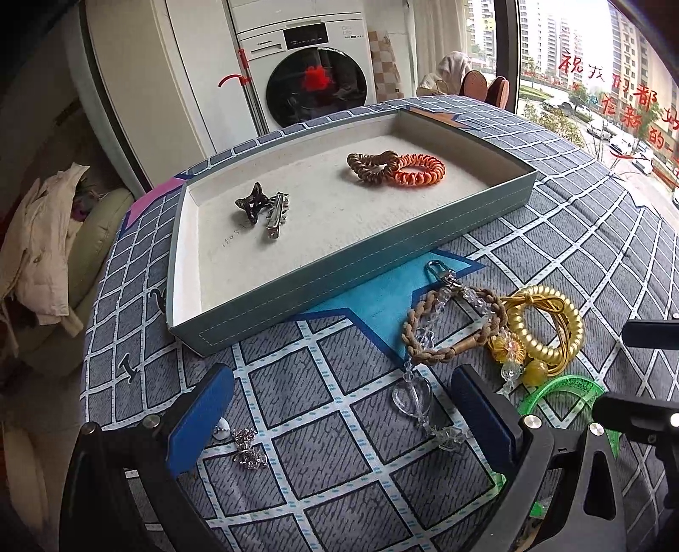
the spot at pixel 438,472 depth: 92 millimetres
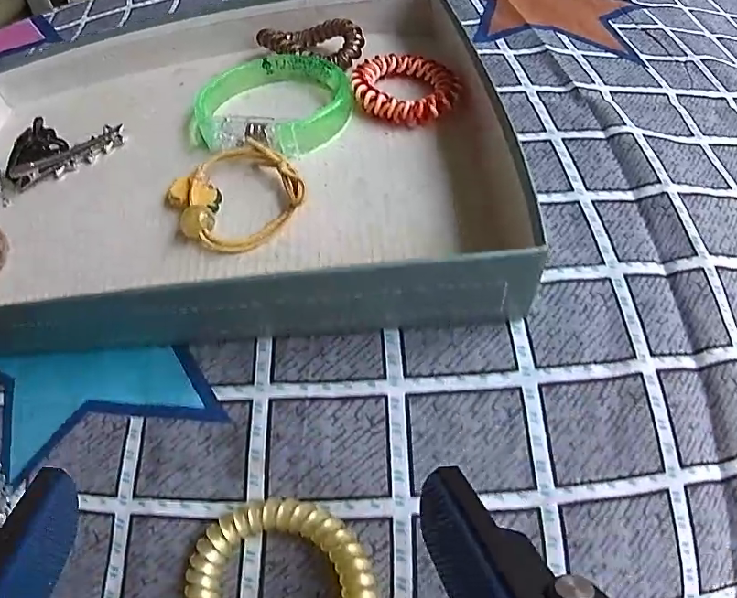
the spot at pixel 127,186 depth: 245 millimetres
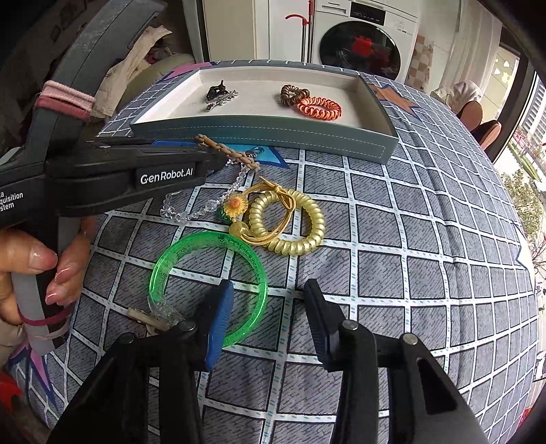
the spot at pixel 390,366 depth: 62 millimetres
